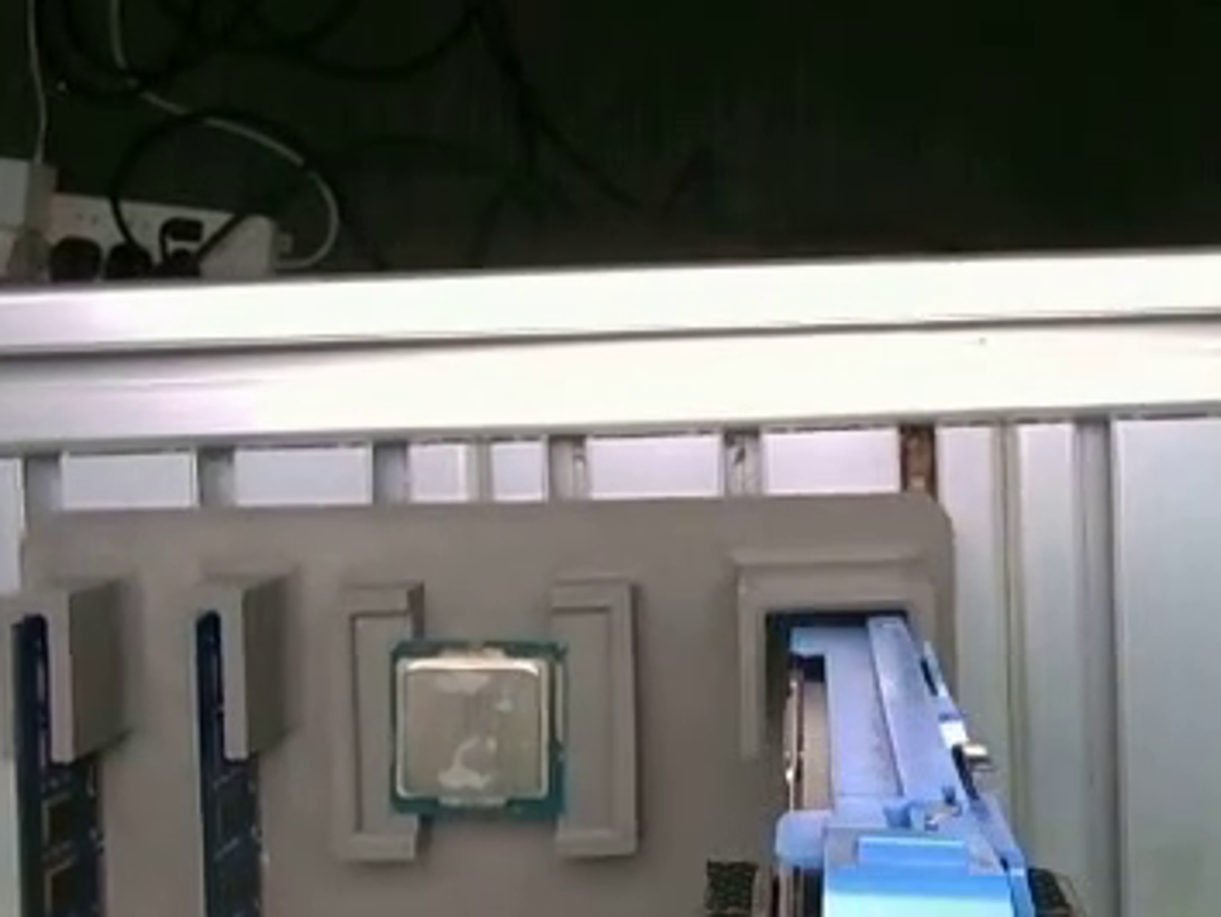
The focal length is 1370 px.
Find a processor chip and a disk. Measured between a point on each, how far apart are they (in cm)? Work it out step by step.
Processor chip: pixel (477, 729), depth ~ 29.1 cm
Disk: pixel (884, 742), depth ~ 18.8 cm
Gap across the image ~ 8.5 cm
Depth gap = 29.1 - 18.8 = 10.3 cm
Distance = sqrt(gap across the image**2 + depth gap**2) = sqrt(8.5**2 + 10.3**2) = 13.4 cm
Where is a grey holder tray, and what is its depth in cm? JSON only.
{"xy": [663, 563], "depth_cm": 30.3}
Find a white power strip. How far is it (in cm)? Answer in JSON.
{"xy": [115, 232], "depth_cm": 110.7}
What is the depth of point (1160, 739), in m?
0.315
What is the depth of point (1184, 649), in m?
0.315
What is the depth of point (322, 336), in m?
0.309
